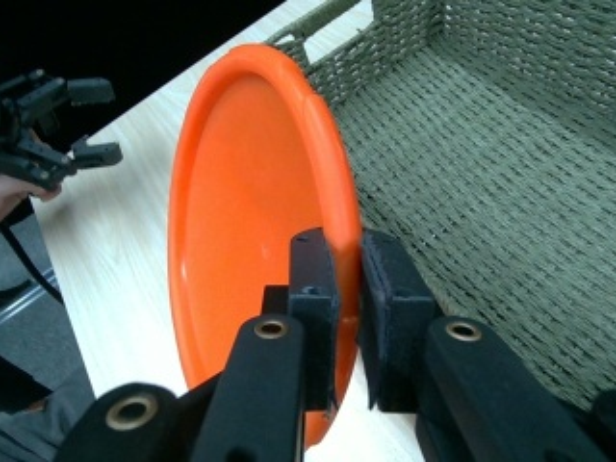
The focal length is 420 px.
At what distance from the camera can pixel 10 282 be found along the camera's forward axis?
1.492 meters

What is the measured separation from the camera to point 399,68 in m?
0.460

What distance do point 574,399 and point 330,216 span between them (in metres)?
0.265

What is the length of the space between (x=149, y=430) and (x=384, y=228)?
330mm

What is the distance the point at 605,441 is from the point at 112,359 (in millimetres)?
409

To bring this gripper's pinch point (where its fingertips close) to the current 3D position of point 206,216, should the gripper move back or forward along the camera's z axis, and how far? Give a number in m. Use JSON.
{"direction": "forward", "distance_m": 0.122}

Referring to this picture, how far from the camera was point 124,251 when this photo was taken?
44.9 cm

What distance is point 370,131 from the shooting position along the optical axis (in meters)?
0.427

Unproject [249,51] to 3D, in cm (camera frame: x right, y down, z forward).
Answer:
(-2.3, -7.0, 16.1)

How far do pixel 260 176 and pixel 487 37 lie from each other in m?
0.346

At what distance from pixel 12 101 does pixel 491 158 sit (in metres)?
0.450

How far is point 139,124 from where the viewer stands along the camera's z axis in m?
0.556

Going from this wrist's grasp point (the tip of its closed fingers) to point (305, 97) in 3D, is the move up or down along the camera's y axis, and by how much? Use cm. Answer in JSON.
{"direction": "up", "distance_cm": 4.2}

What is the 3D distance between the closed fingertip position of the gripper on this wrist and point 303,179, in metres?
0.058

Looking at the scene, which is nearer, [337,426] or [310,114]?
[310,114]

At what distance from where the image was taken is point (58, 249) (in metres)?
0.479

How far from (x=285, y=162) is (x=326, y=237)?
82 millimetres

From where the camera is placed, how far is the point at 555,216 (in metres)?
0.334

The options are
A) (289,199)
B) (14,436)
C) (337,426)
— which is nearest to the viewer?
(289,199)

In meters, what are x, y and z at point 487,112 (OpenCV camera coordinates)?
(0.171, -0.113, 0.401)

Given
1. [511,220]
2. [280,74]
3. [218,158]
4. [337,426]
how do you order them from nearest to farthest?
[280,74] < [218,158] < [337,426] < [511,220]

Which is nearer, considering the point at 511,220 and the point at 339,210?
the point at 339,210

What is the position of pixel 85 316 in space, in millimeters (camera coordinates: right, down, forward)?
(-226, 87, 419)

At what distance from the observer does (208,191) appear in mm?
231

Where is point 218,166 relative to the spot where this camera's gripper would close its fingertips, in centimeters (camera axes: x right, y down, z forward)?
(-5.4, -4.1, 10.9)

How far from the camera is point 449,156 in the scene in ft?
1.272

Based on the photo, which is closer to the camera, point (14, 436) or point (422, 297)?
point (422, 297)
